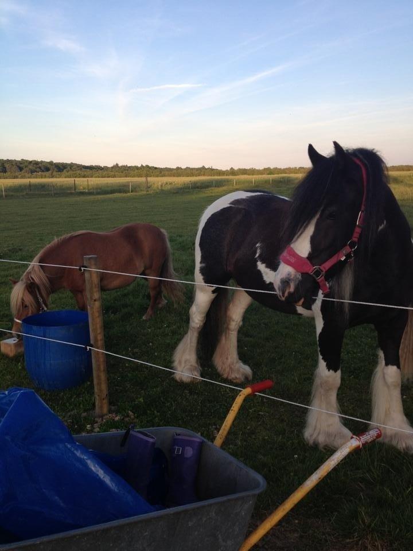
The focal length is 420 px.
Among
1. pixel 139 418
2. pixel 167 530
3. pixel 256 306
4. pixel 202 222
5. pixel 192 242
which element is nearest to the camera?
pixel 167 530

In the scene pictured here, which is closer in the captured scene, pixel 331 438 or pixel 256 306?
pixel 331 438

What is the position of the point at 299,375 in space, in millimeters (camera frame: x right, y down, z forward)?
(1029, 1099, 4660)

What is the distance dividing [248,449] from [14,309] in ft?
10.6

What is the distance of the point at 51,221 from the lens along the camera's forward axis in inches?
748

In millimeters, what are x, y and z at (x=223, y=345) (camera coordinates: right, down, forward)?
(196, 806, 4883)

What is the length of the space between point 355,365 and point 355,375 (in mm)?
250

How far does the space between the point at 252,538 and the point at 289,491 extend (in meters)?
1.06

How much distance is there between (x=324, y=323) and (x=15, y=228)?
16.3 meters

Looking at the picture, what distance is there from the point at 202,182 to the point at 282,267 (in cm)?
4488

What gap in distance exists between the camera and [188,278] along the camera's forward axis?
8836 mm

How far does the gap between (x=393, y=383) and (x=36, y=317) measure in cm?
370

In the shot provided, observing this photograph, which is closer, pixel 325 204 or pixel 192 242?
pixel 325 204

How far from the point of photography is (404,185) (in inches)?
956

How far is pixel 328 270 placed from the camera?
2652 millimetres

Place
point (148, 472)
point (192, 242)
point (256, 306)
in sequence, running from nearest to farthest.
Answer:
1. point (148, 472)
2. point (256, 306)
3. point (192, 242)

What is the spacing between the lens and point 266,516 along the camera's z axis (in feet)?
8.56

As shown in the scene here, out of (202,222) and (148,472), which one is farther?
(202,222)

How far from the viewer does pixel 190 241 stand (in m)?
12.9

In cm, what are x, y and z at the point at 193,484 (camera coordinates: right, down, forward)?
(-7, 109, 220)

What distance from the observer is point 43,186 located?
133 ft

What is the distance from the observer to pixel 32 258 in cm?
1062

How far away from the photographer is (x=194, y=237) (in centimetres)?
1383
